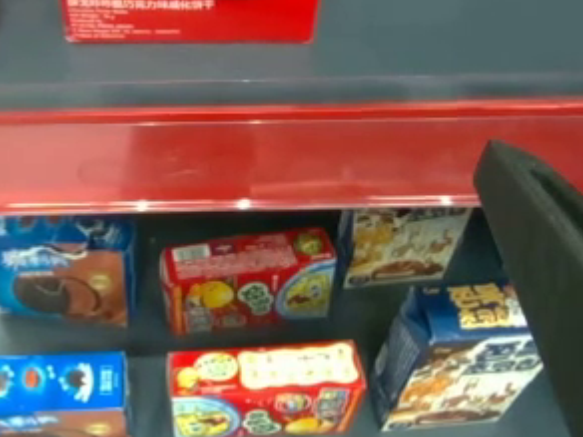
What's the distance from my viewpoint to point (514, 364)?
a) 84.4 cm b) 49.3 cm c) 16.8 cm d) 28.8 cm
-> b)
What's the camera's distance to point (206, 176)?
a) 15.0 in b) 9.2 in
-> b)
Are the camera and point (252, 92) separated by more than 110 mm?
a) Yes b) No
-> a)
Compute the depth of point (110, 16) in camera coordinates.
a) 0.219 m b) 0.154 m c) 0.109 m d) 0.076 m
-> a)
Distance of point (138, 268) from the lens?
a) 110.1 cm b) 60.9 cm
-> b)
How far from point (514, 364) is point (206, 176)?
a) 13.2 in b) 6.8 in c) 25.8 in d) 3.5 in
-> a)
